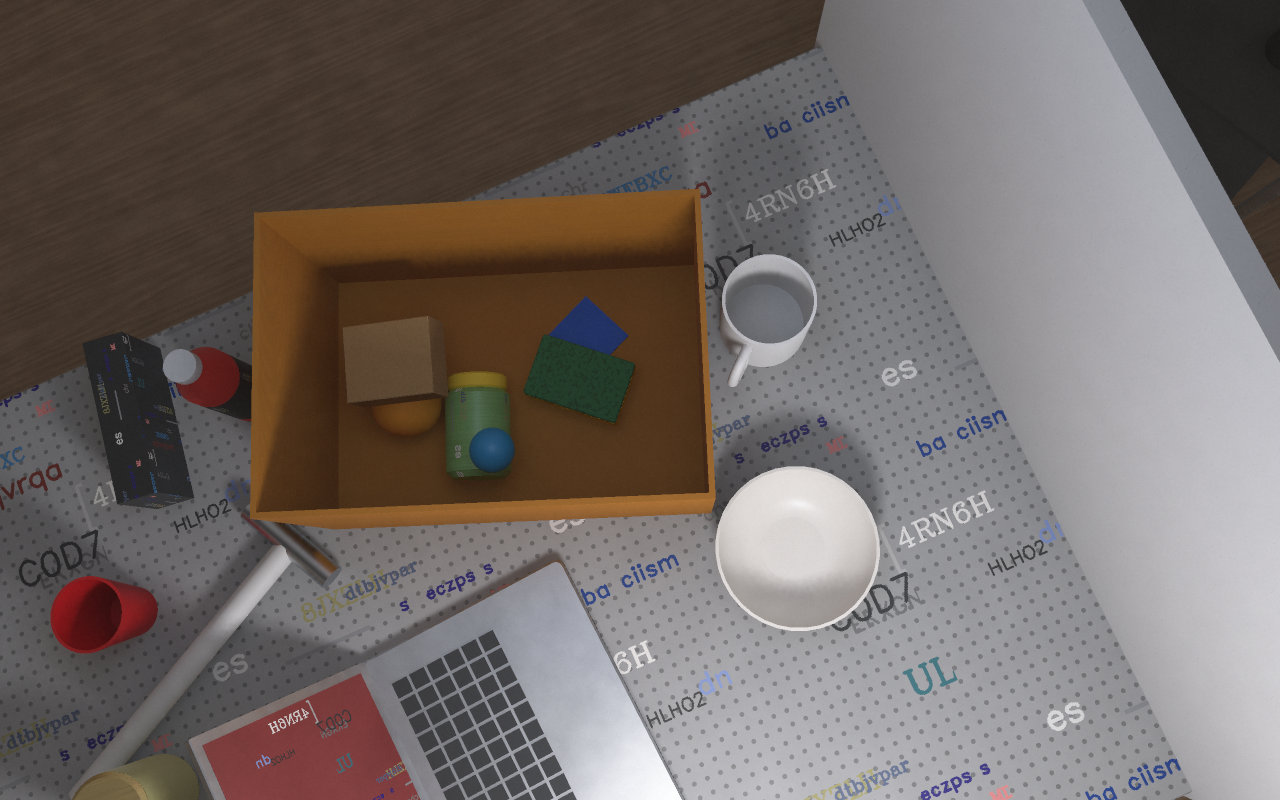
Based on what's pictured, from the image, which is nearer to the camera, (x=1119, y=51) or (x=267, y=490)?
(x=1119, y=51)

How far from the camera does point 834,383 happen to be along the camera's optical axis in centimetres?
113.6

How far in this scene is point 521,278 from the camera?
116.4 centimetres

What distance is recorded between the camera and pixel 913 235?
1156 millimetres

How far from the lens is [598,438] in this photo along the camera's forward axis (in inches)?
44.69

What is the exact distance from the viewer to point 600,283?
45.66 inches

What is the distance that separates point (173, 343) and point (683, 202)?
575 mm

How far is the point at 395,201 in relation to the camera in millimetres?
1871

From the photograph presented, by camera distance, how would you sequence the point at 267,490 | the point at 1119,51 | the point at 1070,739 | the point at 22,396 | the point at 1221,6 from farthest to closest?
the point at 1221,6
the point at 22,396
the point at 1070,739
the point at 267,490
the point at 1119,51

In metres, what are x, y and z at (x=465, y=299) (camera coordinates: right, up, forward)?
(-0.180, 0.104, 1.164)

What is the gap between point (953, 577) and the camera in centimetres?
110.1

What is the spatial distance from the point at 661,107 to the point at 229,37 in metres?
0.754

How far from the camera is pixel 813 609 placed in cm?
108.2

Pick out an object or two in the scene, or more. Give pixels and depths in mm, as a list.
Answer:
- box (395, 362): 1041 mm
- ball (492, 450): 1035 mm

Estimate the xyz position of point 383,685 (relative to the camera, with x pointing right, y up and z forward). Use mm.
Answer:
(-250, -279, 1098)

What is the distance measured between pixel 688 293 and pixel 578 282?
0.374ft

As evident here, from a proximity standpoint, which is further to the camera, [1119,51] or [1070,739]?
[1070,739]

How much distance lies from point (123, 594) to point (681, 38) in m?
1.278
